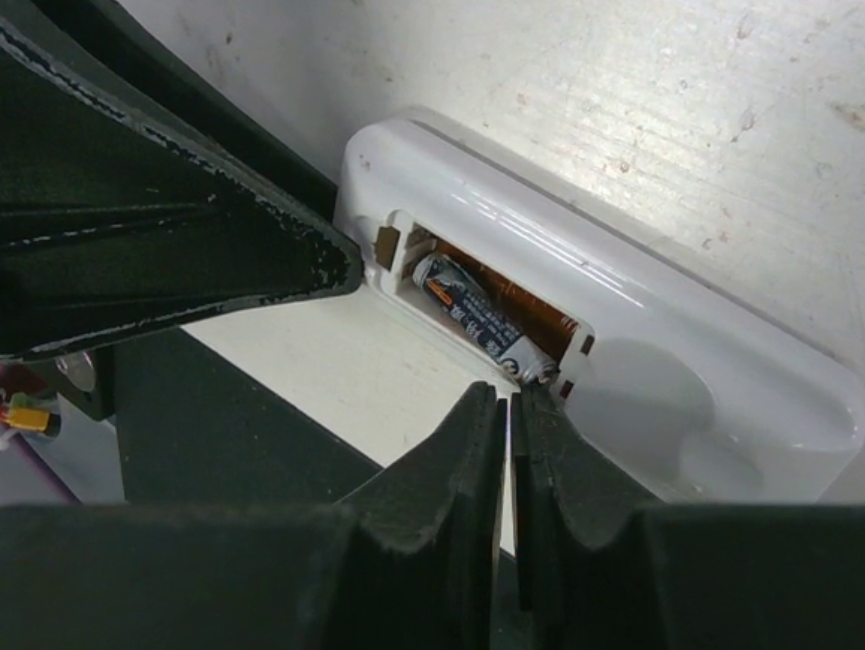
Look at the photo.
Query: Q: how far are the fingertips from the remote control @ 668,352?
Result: Looks like 3.9 cm.
